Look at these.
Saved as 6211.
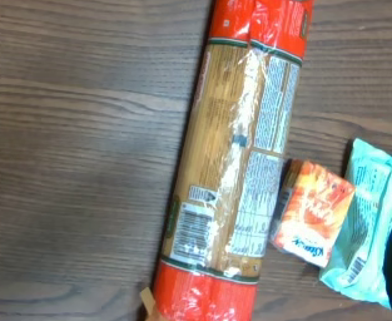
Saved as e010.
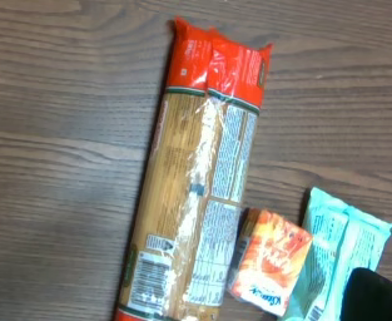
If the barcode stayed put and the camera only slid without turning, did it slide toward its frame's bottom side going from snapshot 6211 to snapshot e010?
no
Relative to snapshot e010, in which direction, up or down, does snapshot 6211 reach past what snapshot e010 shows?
down
